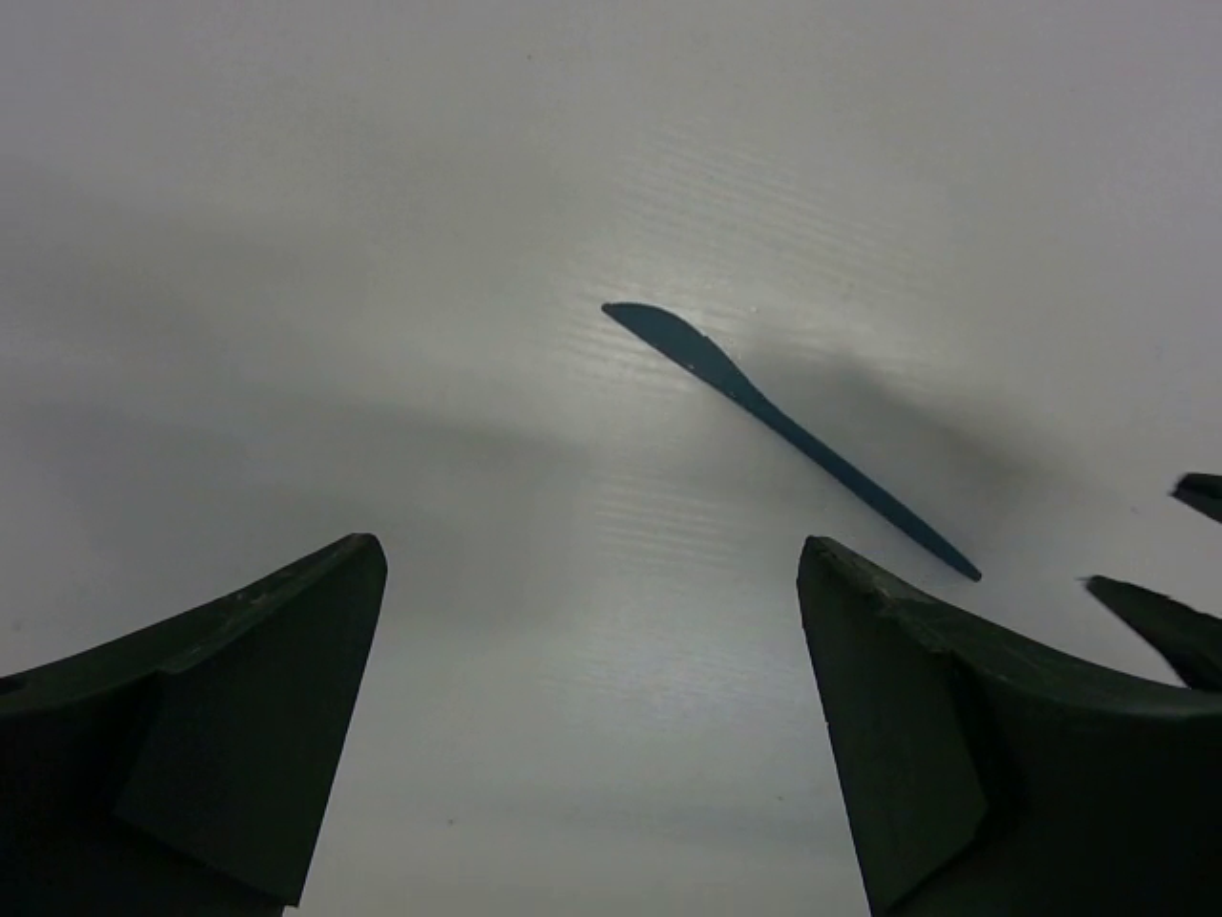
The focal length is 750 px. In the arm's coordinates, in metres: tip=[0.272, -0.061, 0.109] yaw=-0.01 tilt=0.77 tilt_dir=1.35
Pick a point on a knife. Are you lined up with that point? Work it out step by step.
Knife: at (793, 432)
Where the gripper would land if it went straight down: (534, 470)
Gap right in the image ≈ 0.096 m
Gap up in the image ≈ 0.011 m
Image right, in the arm's axes = (cos(yaw), sin(yaw)) = (cos(-0.01), sin(-0.01)) = (1.000, -0.010)
Image up, in the arm's axes = (-sin(yaw), cos(yaw)) = (0.010, 1.000)
Move = gap right × image right + gap up × image up = 0.096 × (1.000, -0.010) + 0.011 × (0.010, 1.000) = (0.096, 0.010) m
Goal = tip + move = (0.272, -0.061) + (0.096, 0.010) = (0.368, -0.051) m
Length of the move = √(0.096² + 0.010²) = 0.097 m
Lined up (within 0.02 m)? 0.097 ≥ 0.02, so no
